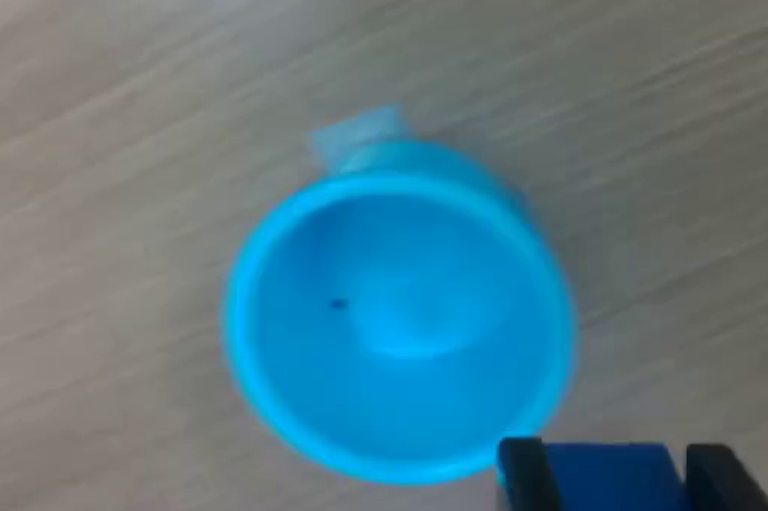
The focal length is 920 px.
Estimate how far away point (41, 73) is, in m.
0.325
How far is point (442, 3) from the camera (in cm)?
31.3
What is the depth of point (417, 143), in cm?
31.9
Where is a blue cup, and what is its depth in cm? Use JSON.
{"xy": [400, 324], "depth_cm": 33.8}
